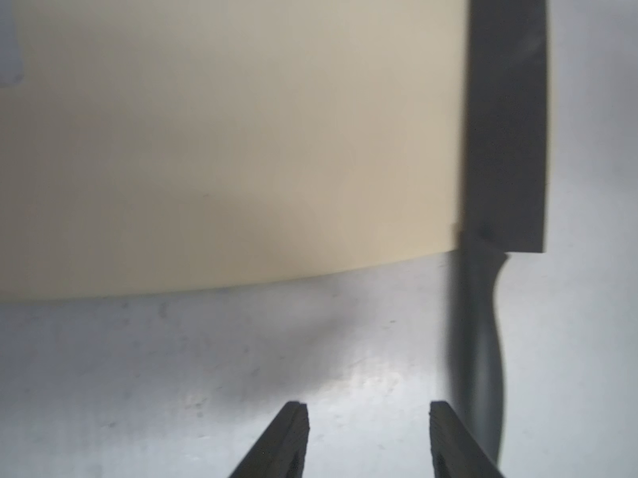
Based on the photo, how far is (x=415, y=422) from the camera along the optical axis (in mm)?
151

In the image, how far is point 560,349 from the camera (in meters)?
0.177

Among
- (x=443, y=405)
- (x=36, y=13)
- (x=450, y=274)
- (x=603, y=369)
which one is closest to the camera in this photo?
(x=443, y=405)

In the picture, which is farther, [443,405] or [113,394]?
[113,394]

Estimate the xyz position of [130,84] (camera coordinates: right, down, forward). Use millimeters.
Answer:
(-77, -60, 117)

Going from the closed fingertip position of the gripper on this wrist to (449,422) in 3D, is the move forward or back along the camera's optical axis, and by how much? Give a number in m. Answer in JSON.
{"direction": "back", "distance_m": 0.022}

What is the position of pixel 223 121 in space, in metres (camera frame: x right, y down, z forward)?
(-0.042, -0.050, 0.125)

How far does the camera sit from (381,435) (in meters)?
0.146

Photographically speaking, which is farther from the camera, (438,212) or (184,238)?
(438,212)

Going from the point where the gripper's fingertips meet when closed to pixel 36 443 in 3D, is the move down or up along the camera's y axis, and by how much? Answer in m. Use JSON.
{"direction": "down", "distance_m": 0.023}

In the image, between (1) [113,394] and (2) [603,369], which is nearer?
(1) [113,394]

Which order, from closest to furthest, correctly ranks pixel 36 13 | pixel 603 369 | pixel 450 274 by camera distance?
pixel 36 13 < pixel 450 274 < pixel 603 369

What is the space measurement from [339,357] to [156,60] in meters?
0.153

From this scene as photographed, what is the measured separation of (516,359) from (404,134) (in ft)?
0.510

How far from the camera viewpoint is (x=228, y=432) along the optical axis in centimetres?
12.8

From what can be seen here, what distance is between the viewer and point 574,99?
6.98 inches

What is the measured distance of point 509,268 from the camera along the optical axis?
0.164 meters

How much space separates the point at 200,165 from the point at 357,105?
82 mm

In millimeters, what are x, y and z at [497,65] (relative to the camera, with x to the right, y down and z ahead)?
(110, -99, 157)

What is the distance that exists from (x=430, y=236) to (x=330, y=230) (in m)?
0.059

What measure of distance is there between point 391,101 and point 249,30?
7.6cm

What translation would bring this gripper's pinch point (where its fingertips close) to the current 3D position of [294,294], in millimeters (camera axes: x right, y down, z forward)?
(-19, -26, 40)

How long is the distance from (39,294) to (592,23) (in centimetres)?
35.5

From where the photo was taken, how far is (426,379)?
152mm

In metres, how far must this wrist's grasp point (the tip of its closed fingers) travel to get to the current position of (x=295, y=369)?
0.046

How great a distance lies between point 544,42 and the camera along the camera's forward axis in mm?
165

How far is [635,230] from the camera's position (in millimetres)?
194
